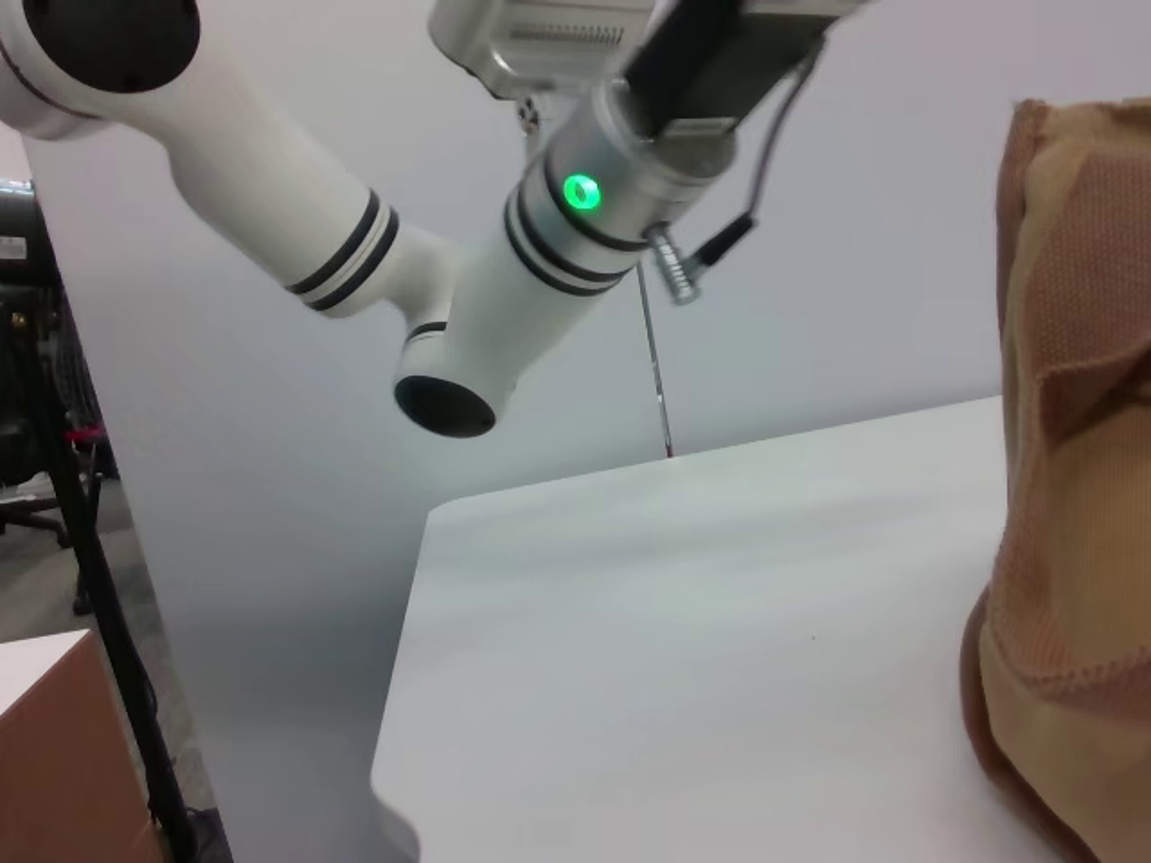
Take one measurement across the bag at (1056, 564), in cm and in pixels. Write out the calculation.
True span ≈ 24.3 cm
Edges: (1056, 106), (1056, 817)
Span in the image = 817 - 106 = 711 px
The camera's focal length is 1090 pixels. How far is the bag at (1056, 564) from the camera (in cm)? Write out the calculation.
Distance = focal length · true span / span in the image = 1090 · 24.3 / 711 = 37.3 cm
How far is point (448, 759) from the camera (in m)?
0.49
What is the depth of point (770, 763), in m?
0.44
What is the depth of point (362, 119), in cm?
78.5
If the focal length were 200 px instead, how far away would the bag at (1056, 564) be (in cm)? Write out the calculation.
Distance = focal length · true span / span in the image = 200 · 24.3 / 711 = 6.8 cm
